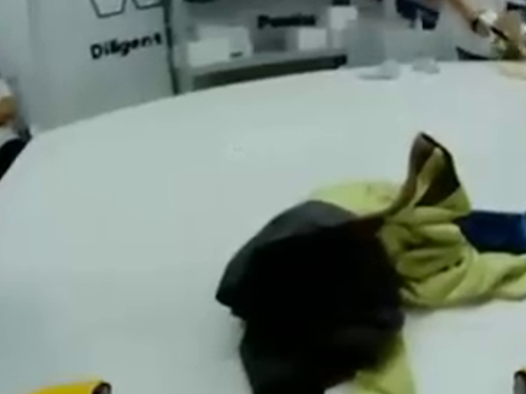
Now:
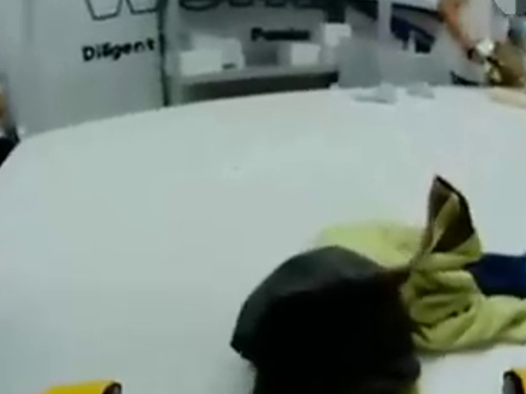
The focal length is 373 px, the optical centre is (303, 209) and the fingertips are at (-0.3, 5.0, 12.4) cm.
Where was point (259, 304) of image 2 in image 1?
[242, 258]
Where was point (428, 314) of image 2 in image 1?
[417, 268]
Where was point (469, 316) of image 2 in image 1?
[460, 270]
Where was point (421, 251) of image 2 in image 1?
[402, 201]
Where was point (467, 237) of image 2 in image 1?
[452, 191]
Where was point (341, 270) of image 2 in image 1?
[317, 220]
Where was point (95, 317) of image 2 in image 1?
[97, 293]
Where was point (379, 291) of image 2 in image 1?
[356, 239]
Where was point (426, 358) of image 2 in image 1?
[414, 311]
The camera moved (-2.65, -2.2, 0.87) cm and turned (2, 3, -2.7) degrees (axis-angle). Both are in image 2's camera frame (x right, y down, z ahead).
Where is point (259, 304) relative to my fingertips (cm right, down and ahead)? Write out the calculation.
Match in image 1: (242, 258)
Lens distortion: small
With the camera's turn undone = (242, 258) rotated by (-2, -3, 2.7) degrees = (219, 268)
Disparity in x = 219 - 259 = -40 px
Pixels from centre = 219 - 303 = -84 px
Depth = (focal length * move right - pixels from centre * move ahead) / disparity = (373 * (-2.65) - (-84) * 0.87) / (-40) = (-988.45 - (-73.08)) / (-40) = -915.37 / (-40) = 22.9 cm
Right of the camera ≈ -2.8 cm
Down from the camera ≈ 6.0 cm
Offset = (right, down, depth) - fingertips = (-2.8, 6.0, 22.9) - (-0.3, 5.0, 12.4) = (-2.5, 1.0, 10.5) cm
If I closed now, would that point be between the fingertips? no
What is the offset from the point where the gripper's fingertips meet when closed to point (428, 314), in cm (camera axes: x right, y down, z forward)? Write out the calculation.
Match in image 1: (417, 268)
Lens distortion: too large to triangulate
Depth by eye ≈ 26.8 cm
Right of the camera ≈ 9.6 cm
Down from the camera ≈ 8.1 cm
Offset = (right, down, depth) - fingertips = (9.6, 8.1, 26.8) - (-0.3, 5.0, 12.4) = (9.9, 3.1, 14.4) cm
If I closed now, would that point be between the fingertips? no
